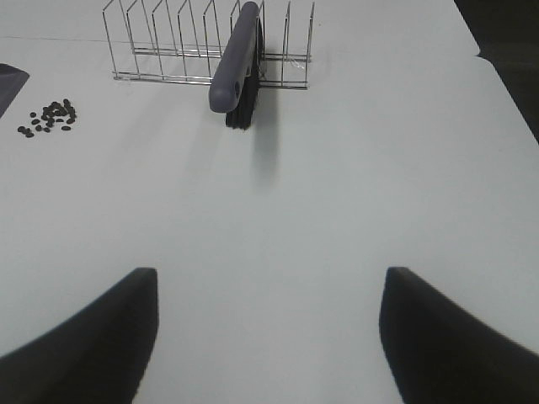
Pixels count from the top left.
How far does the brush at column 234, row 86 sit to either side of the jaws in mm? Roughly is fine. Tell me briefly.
Maybe 28 mm to the left.
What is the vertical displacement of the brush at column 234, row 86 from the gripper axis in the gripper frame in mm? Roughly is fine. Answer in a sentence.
Shift 17 mm up to line up.
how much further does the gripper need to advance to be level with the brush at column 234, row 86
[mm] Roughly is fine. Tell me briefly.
About 321 mm, forward only.
